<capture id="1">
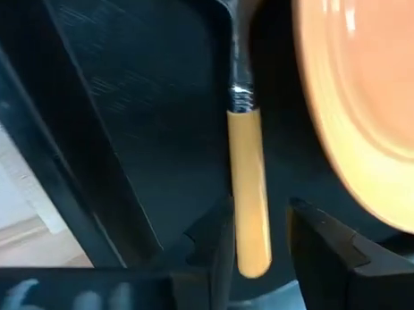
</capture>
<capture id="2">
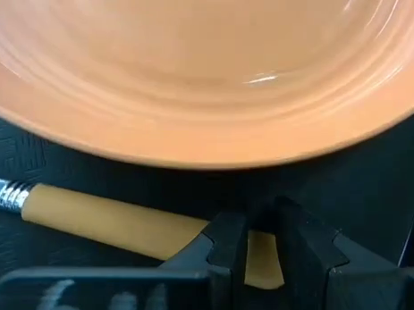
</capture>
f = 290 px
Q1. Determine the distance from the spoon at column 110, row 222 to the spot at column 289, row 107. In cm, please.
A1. 7.9 cm

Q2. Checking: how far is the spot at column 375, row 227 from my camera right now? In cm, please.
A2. 11.5 cm

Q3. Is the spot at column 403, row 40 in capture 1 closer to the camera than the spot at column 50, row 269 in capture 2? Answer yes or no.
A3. no

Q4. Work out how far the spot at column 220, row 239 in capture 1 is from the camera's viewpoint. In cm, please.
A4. 7.0 cm

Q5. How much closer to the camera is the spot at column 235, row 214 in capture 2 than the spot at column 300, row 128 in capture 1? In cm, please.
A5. 4.9 cm

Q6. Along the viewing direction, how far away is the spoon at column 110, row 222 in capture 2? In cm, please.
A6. 10.7 cm

